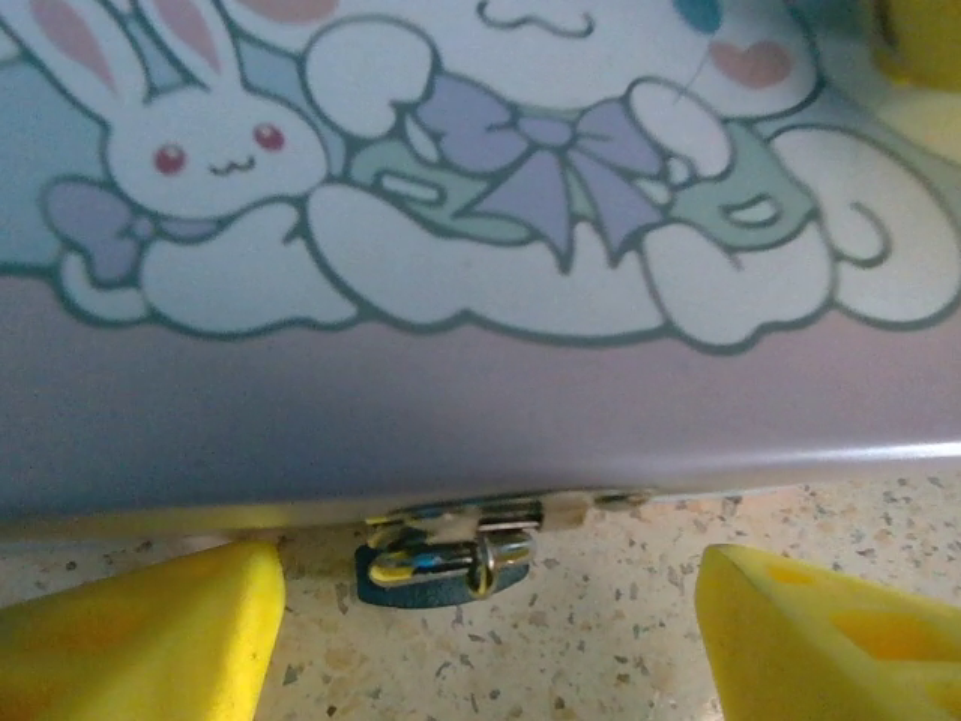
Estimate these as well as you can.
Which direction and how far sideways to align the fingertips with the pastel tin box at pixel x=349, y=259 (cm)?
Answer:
0.9 centimeters left
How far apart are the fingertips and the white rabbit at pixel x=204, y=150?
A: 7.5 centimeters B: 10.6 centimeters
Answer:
A
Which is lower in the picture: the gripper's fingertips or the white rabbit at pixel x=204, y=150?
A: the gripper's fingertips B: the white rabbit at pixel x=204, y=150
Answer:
A
